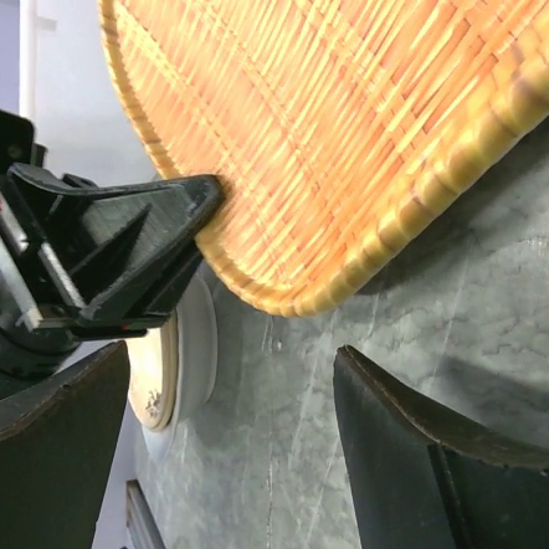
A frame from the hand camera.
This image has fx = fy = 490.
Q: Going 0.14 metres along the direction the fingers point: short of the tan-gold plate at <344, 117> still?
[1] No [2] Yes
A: 1
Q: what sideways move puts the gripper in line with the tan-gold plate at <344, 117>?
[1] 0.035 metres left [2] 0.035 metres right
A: 2
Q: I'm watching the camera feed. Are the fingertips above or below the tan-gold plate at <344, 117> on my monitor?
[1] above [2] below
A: 2
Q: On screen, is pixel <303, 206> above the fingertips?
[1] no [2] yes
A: 2
